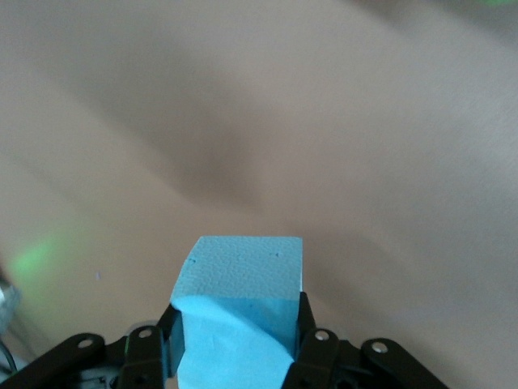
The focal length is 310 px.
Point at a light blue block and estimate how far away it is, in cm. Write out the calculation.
Position in the image: (238, 288)
Edge pixels: (181, 312), (297, 312)
Size in the image = 297 - 181 = 116 px
True size ~ 5.0 cm
Depth = focal length * true size / size in the image = 310 * 5.0 / 116 = 13.4 cm
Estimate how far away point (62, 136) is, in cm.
30.8
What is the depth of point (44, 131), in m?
0.310
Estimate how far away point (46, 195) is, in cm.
35.0
